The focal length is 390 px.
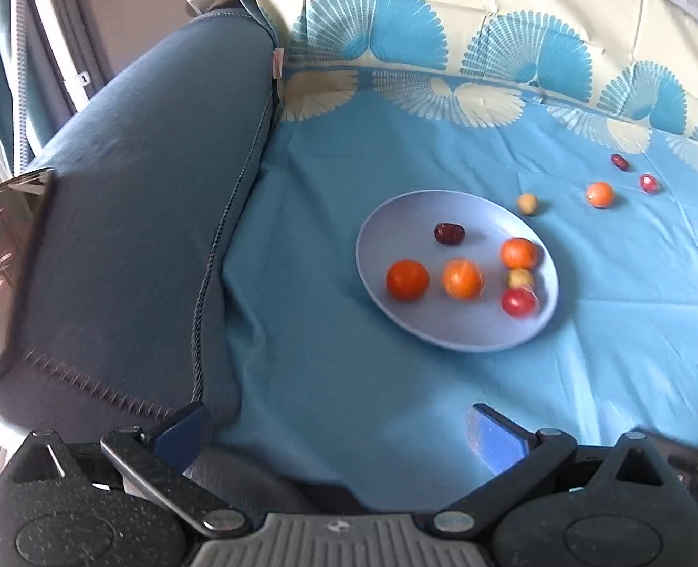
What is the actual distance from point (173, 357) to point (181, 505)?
7.66 inches

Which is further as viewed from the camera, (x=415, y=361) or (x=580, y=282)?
(x=580, y=282)

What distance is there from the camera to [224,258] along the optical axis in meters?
0.357

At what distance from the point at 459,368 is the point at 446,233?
0.471 feet

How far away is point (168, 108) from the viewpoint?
313mm

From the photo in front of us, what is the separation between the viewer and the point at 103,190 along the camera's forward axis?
0.228 m

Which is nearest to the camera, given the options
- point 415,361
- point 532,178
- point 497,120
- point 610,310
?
point 415,361

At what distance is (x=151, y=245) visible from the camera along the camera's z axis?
0.245 metres

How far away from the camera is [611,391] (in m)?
0.287

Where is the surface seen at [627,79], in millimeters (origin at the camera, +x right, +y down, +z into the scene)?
(547, -414, 545)

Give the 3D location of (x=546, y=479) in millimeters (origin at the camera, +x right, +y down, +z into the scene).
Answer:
(44, 42, 71)

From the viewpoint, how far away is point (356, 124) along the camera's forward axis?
1.797 ft

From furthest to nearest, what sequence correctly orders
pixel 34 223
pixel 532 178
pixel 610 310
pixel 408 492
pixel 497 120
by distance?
pixel 497 120 → pixel 532 178 → pixel 610 310 → pixel 408 492 → pixel 34 223

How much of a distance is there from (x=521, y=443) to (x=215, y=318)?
264 millimetres

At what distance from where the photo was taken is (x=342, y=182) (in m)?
0.455

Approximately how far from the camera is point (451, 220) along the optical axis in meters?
0.406

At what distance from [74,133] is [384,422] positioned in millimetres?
358

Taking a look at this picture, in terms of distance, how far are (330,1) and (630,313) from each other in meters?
0.611

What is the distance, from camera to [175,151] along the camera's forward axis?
0.297 m

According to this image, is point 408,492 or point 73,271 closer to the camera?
point 73,271

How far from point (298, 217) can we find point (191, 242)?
0.146 m

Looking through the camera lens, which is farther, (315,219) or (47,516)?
(315,219)

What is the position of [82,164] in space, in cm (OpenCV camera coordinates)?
(-19.7, -9.3, 23.2)
